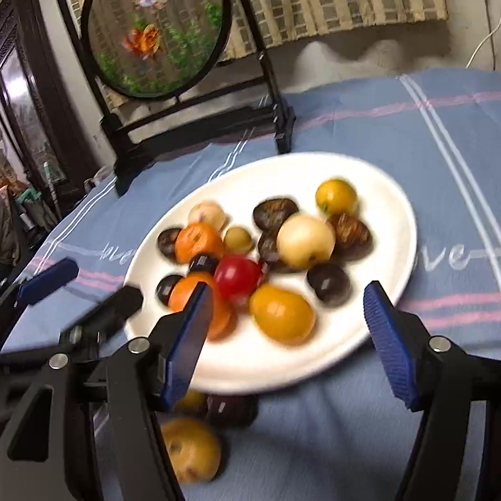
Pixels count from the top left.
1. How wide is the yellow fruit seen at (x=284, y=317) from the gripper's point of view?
0.043 m
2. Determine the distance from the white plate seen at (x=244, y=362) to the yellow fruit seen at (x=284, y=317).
0.050 m
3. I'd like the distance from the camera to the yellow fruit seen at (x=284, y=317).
0.165 m
